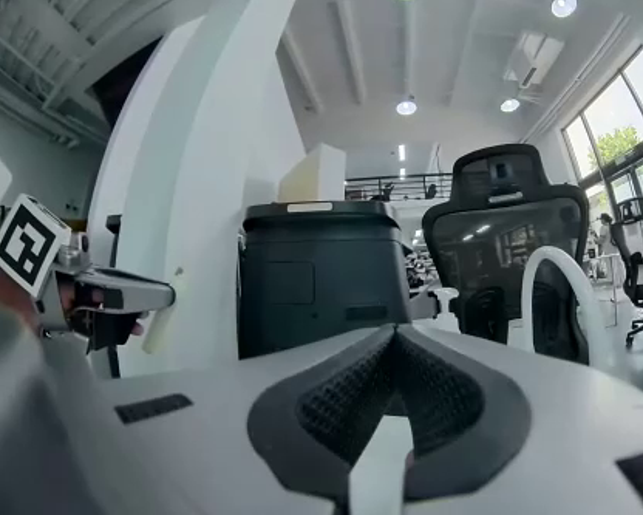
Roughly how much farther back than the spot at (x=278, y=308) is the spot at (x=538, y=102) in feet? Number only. 8.9
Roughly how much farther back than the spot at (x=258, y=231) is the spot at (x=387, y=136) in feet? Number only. 17.7
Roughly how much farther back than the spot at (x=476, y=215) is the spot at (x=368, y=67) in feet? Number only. 14.3
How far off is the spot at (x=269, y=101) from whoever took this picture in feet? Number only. 8.2
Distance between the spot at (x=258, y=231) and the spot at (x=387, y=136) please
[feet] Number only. 22.2
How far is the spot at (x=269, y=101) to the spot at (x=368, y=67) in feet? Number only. 14.4
